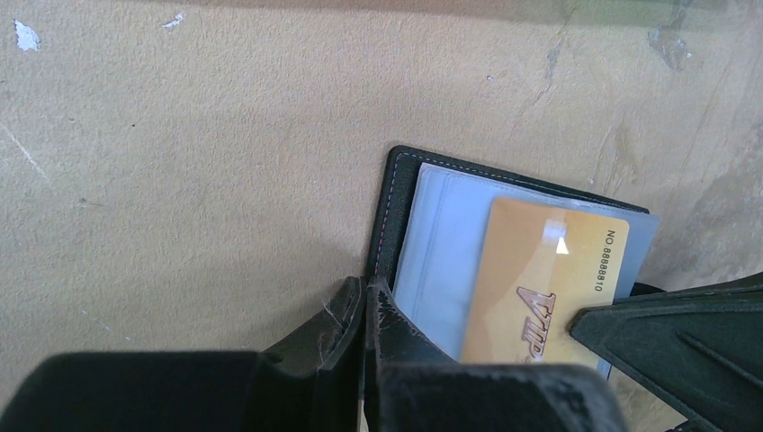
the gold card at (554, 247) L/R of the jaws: right
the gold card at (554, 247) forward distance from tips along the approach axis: 0.5 inches
